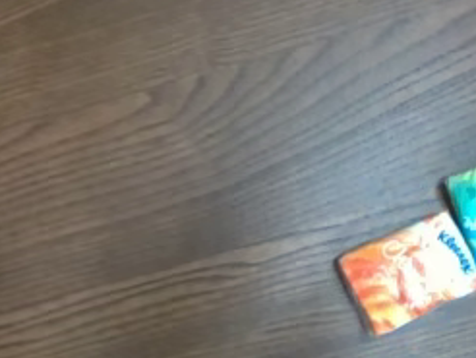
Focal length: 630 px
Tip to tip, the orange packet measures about 2.9 inches.
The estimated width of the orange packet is 1.9 inches.
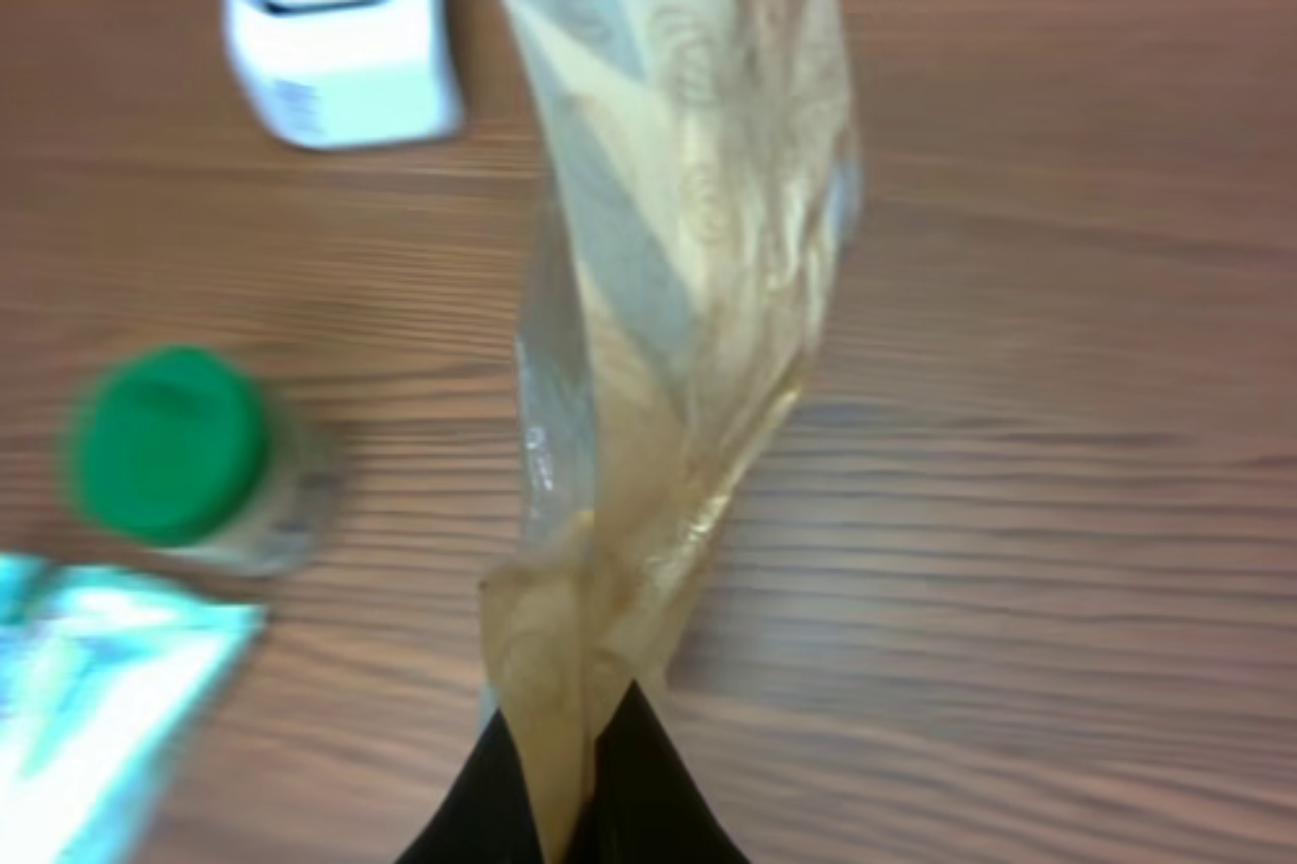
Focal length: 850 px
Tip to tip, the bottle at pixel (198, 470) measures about 3.6 inches.
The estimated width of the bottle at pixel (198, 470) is 2.4 inches.
